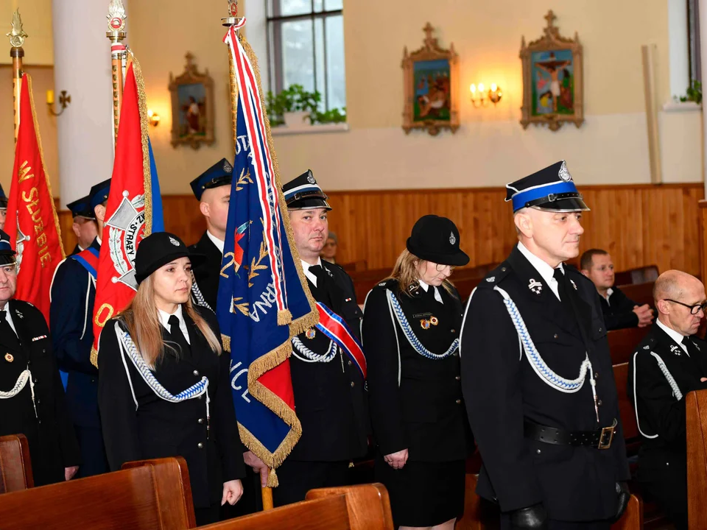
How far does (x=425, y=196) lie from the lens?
37.8 feet

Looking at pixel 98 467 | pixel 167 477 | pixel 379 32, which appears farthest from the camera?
pixel 379 32

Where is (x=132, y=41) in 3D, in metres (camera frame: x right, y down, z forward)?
(-3.16, -3.20, 13.74)

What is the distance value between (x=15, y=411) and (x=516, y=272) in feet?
6.61

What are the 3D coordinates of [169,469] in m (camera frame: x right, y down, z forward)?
(-0.49, 0.55, 2.56)

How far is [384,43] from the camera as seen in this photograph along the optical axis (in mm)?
11680

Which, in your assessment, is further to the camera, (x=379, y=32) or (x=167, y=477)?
(x=379, y=32)

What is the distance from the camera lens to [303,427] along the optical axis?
362cm

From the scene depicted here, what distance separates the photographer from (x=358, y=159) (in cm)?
1203

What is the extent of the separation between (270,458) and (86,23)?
707cm

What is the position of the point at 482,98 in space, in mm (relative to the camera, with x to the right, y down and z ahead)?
(1472, -1911, 10987)

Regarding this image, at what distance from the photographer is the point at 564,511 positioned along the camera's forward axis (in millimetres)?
2774

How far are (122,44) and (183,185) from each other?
903 cm

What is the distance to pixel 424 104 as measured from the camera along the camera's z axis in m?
11.4

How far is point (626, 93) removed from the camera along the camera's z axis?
10.1 metres

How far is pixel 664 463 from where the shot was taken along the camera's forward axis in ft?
12.8

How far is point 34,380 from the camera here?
373cm

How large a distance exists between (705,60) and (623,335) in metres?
2.40

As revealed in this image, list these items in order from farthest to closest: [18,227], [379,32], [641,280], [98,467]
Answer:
[379,32] → [641,280] → [18,227] → [98,467]

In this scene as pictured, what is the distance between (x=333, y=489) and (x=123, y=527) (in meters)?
0.63

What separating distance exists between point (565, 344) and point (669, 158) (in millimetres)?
7655

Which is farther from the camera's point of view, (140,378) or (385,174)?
(385,174)

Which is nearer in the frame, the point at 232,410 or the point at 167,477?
the point at 167,477
